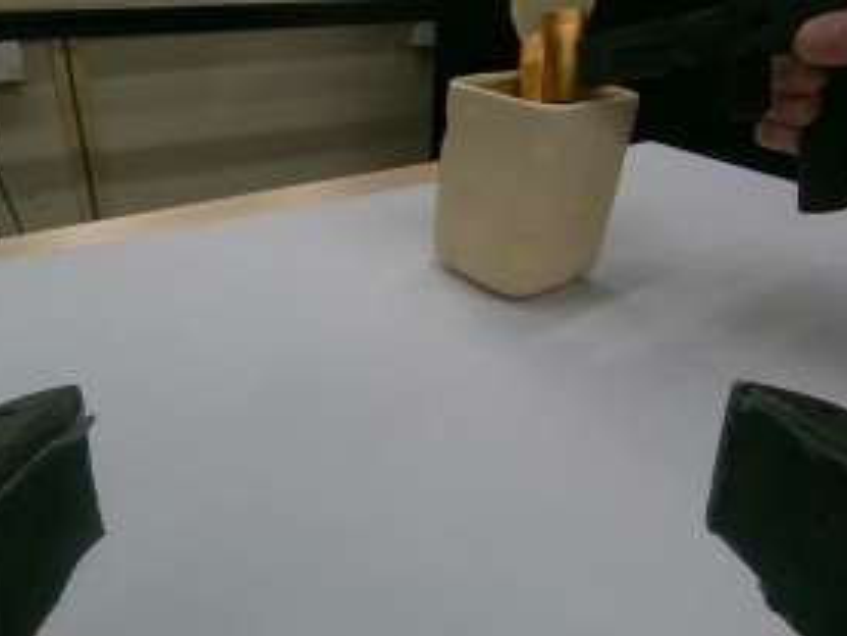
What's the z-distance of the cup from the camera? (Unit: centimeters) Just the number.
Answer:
34.2
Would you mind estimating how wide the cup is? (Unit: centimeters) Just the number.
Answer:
9.9
